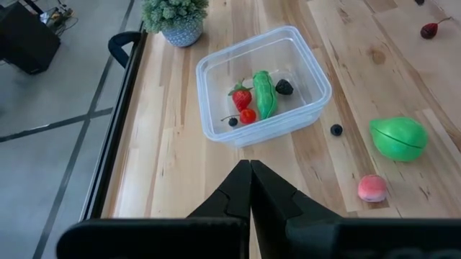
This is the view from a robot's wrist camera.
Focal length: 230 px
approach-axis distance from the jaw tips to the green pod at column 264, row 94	25.2 cm
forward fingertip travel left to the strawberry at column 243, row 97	26.6 cm
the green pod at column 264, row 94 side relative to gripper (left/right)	right
